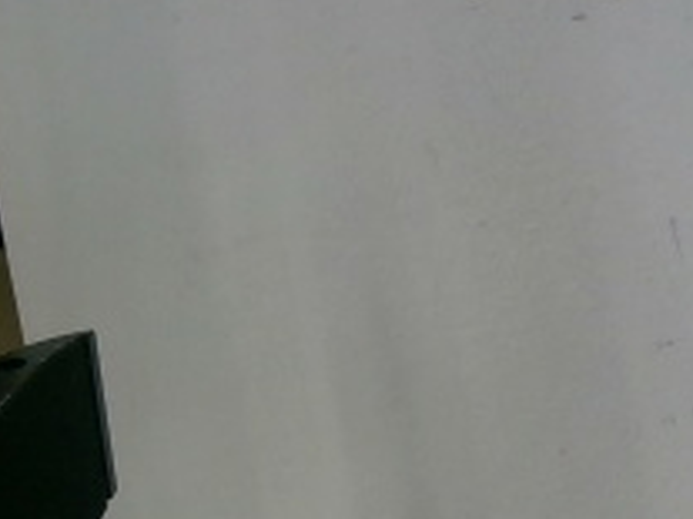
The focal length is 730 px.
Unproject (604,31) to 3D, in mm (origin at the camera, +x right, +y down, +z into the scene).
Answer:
(98, -86, 277)

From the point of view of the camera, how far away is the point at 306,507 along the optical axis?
247 mm

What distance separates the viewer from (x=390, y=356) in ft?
0.840

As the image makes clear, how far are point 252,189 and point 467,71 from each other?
91 millimetres

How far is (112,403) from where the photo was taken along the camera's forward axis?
0.834 ft

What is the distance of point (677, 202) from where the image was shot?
10.46 inches

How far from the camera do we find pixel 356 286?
261mm

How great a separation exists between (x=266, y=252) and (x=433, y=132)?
0.076m

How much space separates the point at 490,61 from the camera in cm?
27.5

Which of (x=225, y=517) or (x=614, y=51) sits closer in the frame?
(x=225, y=517)

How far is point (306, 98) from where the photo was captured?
273 mm

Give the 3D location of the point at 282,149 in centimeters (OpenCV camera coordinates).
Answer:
(-2.3, -4.0, 27.0)

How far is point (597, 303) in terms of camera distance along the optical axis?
25.9 cm

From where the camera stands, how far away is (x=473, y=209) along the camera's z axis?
265 mm

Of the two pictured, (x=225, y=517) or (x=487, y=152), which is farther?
(x=487, y=152)

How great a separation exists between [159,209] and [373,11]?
0.356 feet

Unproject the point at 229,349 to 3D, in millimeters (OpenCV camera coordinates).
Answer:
(-41, 32, 257)

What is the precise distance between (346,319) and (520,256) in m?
0.067

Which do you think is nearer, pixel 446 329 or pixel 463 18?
pixel 446 329

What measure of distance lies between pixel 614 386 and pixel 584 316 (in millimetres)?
27

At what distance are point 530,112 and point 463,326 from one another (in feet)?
0.275
